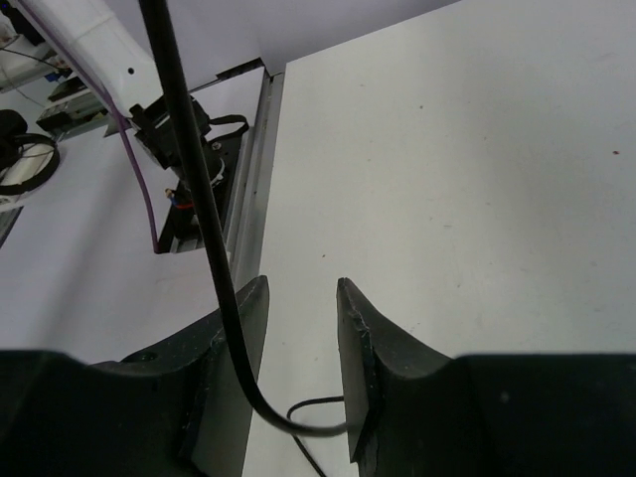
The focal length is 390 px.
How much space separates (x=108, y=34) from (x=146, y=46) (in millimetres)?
365

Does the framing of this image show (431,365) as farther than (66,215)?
No

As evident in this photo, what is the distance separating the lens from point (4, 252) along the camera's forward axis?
26.36 inches

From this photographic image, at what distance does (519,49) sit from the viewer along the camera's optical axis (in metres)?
0.496

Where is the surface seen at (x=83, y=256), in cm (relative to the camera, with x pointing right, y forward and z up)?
(-34.8, 57.3, -1.8)

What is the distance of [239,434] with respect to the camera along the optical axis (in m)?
0.098

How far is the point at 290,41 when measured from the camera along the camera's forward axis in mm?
712

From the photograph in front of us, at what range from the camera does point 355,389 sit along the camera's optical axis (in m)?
0.092

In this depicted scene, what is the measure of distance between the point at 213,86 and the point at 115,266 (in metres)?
0.413

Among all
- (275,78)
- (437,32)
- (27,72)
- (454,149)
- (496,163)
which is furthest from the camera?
(27,72)

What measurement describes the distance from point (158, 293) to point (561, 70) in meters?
0.542

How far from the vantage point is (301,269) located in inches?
16.10

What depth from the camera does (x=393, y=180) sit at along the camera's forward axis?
43.9 cm

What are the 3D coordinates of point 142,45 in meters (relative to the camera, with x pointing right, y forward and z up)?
(-0.325, 0.711, 0.368)

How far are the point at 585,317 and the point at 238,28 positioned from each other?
0.694 metres

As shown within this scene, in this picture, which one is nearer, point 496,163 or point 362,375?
point 362,375

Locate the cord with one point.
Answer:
(199, 199)

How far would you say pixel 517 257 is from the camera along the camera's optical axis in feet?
1.089
